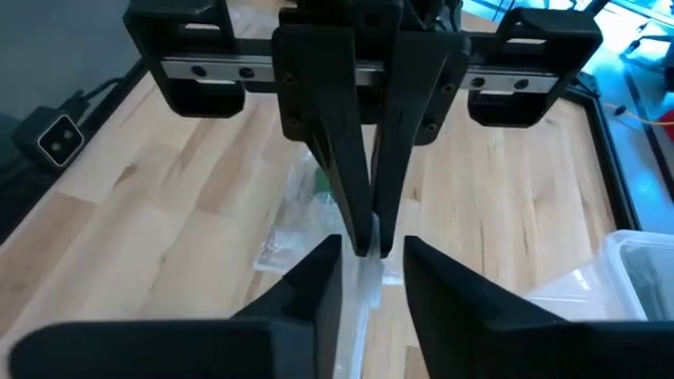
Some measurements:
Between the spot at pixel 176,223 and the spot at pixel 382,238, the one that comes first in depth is the spot at pixel 382,238.
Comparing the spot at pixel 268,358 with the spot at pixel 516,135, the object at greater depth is the spot at pixel 516,135.
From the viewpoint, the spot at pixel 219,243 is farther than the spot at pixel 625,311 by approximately 8.5 cm.
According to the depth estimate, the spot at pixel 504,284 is 41.8 cm from the camera.
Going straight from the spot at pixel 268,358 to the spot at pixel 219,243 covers 35.0 cm.
